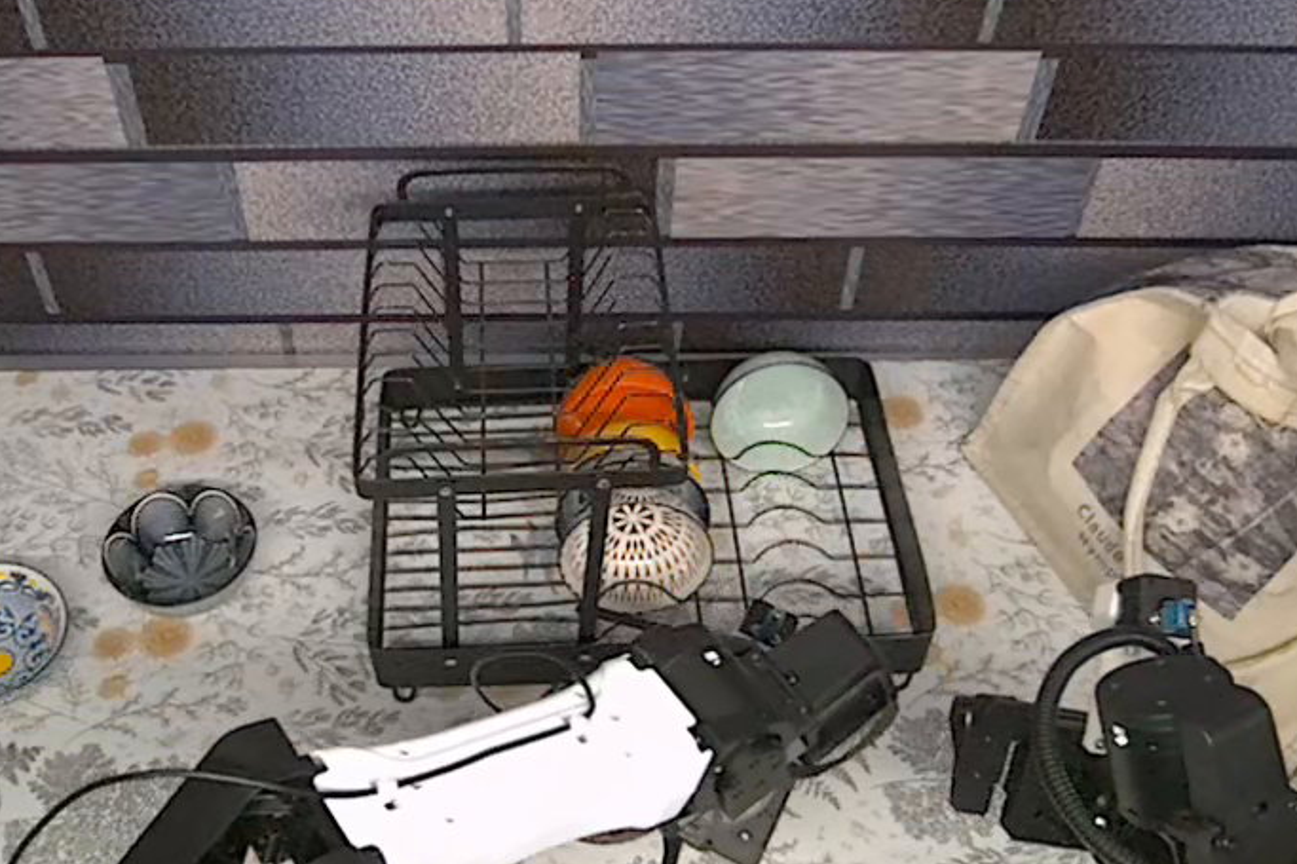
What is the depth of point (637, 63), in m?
1.055
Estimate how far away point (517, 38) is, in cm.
103.4
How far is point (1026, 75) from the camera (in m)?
1.063
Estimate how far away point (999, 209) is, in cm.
116.3
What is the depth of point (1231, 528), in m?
0.998
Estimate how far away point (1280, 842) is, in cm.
58.2
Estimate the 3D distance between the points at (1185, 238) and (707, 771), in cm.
82.6
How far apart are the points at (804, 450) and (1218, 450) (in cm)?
31.0
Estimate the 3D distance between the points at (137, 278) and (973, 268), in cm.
73.3
